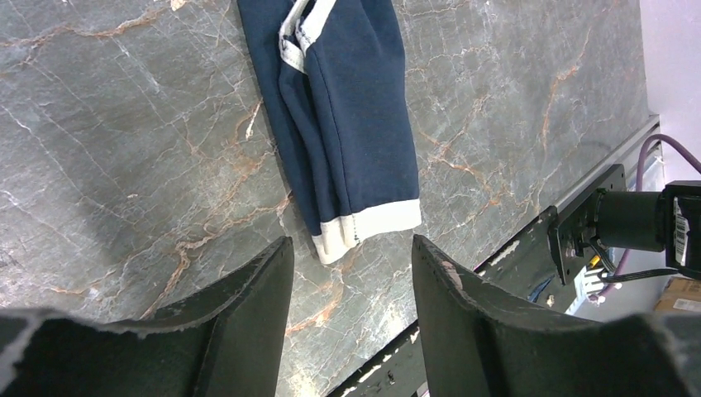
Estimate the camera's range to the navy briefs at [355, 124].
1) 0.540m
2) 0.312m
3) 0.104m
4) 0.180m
4
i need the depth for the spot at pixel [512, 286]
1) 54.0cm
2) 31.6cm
2
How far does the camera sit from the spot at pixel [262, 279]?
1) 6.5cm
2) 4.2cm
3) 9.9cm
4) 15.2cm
3
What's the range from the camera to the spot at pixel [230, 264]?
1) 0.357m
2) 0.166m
2
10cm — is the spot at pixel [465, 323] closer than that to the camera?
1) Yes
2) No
1
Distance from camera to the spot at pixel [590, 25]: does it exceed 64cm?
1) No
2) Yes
1
